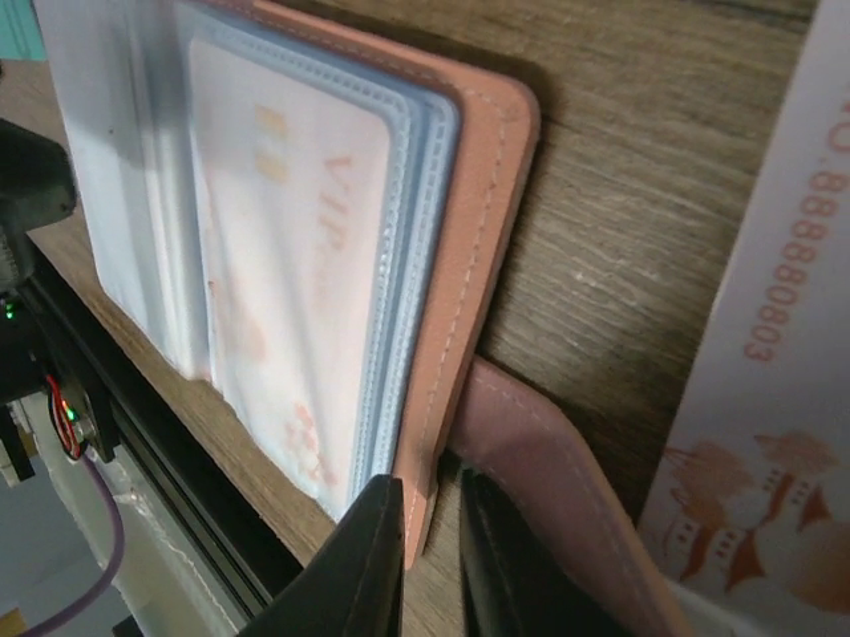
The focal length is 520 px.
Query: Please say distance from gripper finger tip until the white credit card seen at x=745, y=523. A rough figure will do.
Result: I estimate 0.05 m.
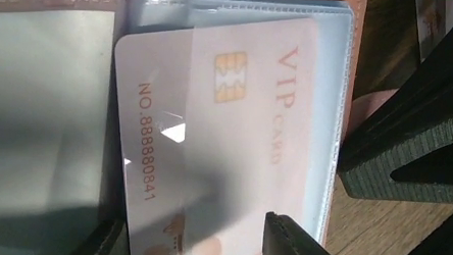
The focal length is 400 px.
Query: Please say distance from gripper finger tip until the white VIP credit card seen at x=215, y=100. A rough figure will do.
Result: I estimate 0.03 m.
